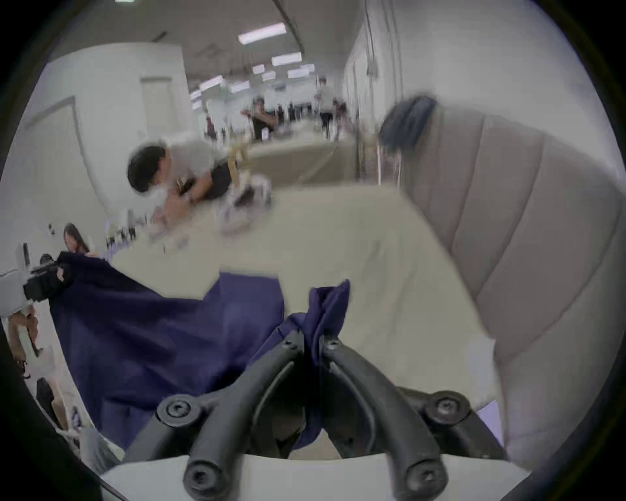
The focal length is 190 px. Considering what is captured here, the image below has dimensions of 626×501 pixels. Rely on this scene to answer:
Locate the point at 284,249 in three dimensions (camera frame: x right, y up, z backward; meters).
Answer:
(-0.089, 0.006, -0.581)

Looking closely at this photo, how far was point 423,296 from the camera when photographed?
389mm

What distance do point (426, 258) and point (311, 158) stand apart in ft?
5.21

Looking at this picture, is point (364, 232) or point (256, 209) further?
point (256, 209)

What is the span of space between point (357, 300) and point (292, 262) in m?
0.22

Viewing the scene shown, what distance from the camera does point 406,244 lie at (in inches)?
21.12

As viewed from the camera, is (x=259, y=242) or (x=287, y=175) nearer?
(x=259, y=242)

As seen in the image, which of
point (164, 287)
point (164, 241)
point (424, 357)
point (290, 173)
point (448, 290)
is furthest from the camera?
point (290, 173)

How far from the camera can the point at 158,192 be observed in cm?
80.9

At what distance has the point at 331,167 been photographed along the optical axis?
1.78 m

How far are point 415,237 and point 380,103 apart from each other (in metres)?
3.26

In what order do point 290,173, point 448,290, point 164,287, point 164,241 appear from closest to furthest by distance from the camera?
point 448,290, point 164,287, point 164,241, point 290,173

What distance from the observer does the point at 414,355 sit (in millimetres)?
292

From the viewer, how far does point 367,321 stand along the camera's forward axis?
0.36 meters

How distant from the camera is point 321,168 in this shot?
1776 millimetres

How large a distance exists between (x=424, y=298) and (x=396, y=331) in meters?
0.11

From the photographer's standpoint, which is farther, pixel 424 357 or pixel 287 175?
pixel 287 175

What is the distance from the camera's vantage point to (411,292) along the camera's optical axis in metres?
0.40

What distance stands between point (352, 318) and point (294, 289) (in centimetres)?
16.1

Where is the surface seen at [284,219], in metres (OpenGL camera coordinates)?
(-0.112, 0.126, -0.728)

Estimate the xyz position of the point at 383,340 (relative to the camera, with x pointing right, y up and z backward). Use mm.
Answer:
(142, -178, -329)

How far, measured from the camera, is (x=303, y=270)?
19.76 inches

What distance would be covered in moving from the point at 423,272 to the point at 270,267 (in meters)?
0.43
